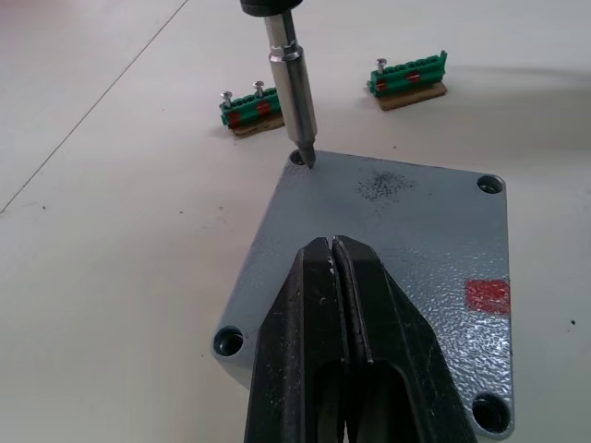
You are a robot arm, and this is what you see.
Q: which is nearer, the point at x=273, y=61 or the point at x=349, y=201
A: the point at x=273, y=61
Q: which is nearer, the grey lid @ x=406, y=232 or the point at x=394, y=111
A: the grey lid @ x=406, y=232
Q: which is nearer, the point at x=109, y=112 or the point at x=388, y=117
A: the point at x=388, y=117
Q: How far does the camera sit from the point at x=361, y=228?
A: 10.7 cm
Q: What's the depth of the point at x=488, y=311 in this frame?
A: 8.9 cm
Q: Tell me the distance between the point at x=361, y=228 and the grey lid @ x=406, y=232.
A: 1.3 cm
